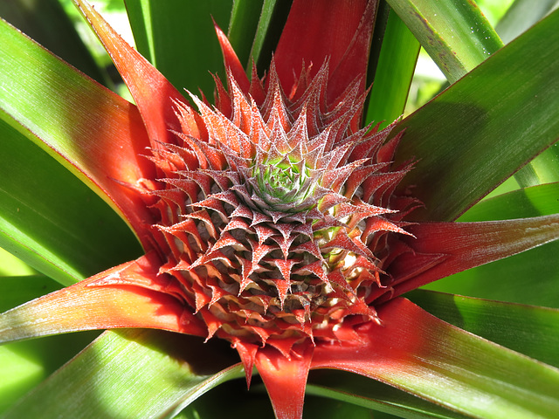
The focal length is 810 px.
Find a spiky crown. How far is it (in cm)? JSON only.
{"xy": [278, 210], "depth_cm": 23.6}
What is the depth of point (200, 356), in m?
0.276
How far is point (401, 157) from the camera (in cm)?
27.7
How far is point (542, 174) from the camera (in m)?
0.283
